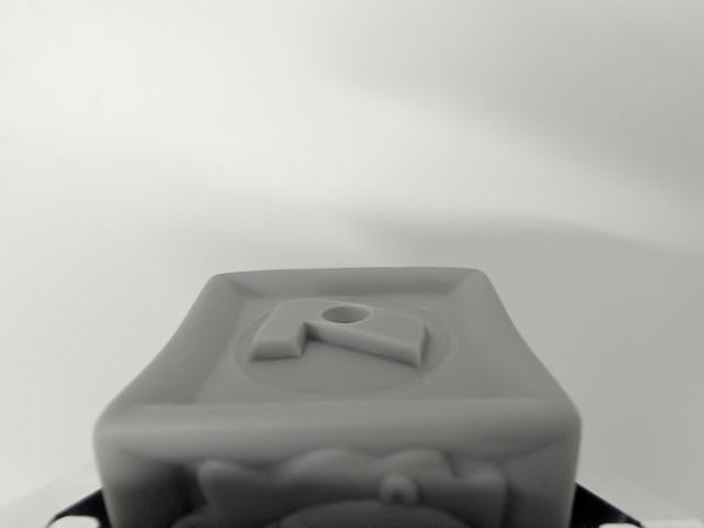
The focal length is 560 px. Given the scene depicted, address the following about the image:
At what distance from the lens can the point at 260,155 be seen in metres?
0.16

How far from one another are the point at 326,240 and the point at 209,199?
0.116 feet

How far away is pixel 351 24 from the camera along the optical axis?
0.485ft

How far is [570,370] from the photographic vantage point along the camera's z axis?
6.88 inches

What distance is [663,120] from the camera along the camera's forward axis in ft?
0.51

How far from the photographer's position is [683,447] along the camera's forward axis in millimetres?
182

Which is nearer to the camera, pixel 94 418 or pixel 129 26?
pixel 129 26

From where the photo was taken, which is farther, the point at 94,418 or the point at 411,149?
the point at 94,418

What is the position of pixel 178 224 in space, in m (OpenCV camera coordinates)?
(-0.053, -0.012, 0.163)

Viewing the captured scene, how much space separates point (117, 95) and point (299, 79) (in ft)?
0.16

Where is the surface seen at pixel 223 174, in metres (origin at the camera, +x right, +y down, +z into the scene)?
(-0.039, -0.026, 0.159)

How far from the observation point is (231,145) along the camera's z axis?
157 mm

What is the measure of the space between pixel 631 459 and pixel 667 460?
0.038 ft

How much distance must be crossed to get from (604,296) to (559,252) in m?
0.02

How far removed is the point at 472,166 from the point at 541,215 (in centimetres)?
2.5

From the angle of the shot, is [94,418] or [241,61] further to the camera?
[94,418]

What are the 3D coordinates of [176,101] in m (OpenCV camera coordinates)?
(-0.050, -0.045, 0.153)

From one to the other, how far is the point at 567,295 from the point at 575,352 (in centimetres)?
1.9

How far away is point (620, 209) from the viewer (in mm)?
161

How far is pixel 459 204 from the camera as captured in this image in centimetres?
16.1

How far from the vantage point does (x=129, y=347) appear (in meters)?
0.17
